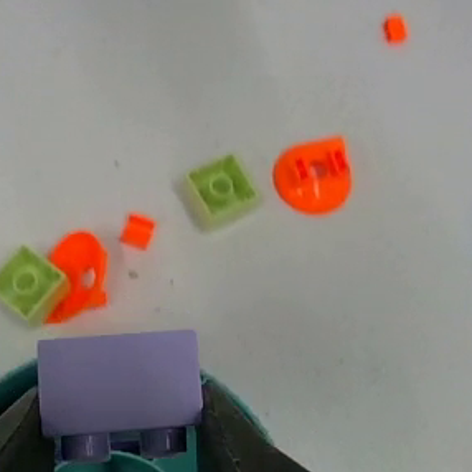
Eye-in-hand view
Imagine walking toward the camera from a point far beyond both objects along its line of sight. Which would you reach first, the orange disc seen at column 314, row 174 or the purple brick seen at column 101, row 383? The orange disc
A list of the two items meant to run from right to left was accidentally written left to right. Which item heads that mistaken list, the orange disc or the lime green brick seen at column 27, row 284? The lime green brick
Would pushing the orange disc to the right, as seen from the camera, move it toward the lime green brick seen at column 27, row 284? No
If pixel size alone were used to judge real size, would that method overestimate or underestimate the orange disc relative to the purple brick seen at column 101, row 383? Underestimate
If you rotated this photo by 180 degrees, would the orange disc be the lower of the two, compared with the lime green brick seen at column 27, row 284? Yes
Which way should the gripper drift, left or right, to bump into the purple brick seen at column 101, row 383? Left
